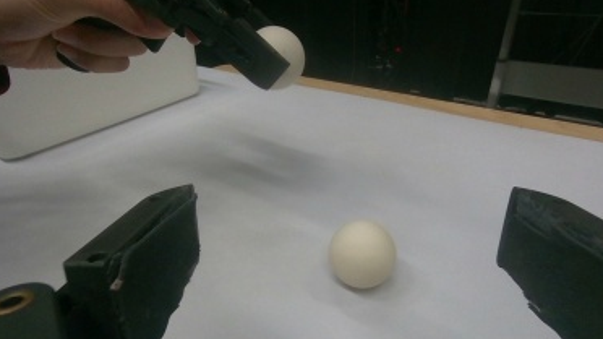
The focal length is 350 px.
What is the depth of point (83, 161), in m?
0.37
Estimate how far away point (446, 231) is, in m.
0.26
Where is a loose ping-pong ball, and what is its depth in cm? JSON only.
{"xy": [362, 253], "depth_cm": 19.4}
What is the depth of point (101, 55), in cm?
23.4
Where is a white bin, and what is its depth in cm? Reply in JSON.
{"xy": [73, 104], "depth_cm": 39.0}
